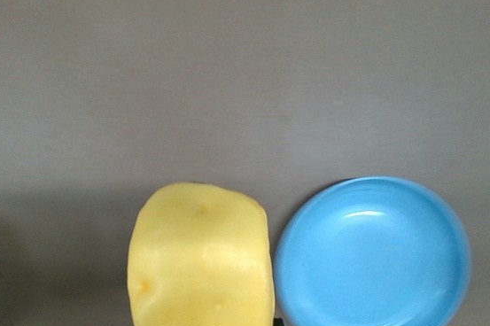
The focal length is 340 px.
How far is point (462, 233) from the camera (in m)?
0.35
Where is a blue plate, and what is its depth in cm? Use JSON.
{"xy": [373, 257], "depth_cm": 36.9}
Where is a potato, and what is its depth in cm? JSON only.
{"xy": [200, 275], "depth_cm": 11.7}
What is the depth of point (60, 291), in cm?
39.5
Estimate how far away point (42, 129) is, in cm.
37.4
